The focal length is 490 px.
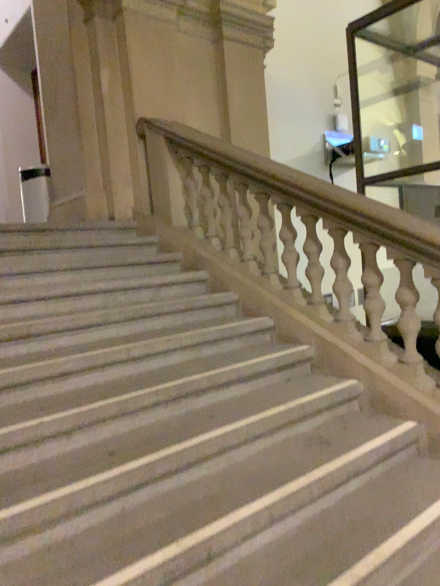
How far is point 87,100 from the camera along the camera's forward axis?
4188 millimetres

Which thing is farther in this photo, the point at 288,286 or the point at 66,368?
the point at 288,286

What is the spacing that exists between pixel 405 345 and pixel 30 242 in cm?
261

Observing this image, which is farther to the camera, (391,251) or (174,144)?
(174,144)

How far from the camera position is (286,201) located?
3.03 m

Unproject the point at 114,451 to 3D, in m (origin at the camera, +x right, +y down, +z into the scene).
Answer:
(-0.40, 0.62, 1.85)

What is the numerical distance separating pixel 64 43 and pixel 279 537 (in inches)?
171

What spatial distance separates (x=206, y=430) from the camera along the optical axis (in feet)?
6.70

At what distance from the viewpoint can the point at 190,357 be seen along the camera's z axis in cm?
255

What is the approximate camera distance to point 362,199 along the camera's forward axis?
2.62 m

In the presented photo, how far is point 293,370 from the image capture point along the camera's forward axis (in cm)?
268

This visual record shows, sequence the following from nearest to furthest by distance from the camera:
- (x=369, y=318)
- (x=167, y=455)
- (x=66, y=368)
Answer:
(x=167, y=455)
(x=66, y=368)
(x=369, y=318)

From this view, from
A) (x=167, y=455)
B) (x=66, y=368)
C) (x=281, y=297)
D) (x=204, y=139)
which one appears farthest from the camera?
(x=204, y=139)

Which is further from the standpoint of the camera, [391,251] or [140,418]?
[391,251]

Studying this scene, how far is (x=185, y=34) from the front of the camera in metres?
4.57

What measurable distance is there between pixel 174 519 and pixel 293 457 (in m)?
0.61

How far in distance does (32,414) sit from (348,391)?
1.53m

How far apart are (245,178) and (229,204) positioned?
0.25 m

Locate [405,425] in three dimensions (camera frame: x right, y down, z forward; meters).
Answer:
(0.86, 0.64, 2.23)

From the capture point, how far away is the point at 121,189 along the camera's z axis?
425 cm

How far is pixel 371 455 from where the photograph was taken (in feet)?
6.87

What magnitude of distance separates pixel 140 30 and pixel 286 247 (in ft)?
8.06

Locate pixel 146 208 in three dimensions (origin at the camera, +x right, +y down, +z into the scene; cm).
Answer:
(-62, -67, 417)
